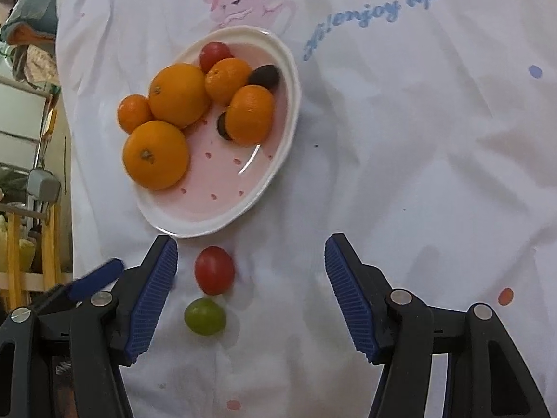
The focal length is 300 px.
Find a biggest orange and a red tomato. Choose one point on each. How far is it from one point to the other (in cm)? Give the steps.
Biggest orange: at (156, 154), depth: about 24.5 cm
Red tomato: at (215, 271), depth: about 21.2 cm
Offset in the image plane: about 10.4 cm
Depth offset = 24.5 - 21.2 = 3.3 cm
Straight-line distance = sqrt(offset in the image plane^2 + depth offset^2) = sqrt(10.4^2 + 3.3^2) = 10.9 cm
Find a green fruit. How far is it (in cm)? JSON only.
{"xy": [205, 316], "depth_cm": 20.4}
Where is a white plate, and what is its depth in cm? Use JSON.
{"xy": [226, 177], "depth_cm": 25.2}
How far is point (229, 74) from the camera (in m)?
0.238
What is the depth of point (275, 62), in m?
0.232
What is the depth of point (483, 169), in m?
0.136
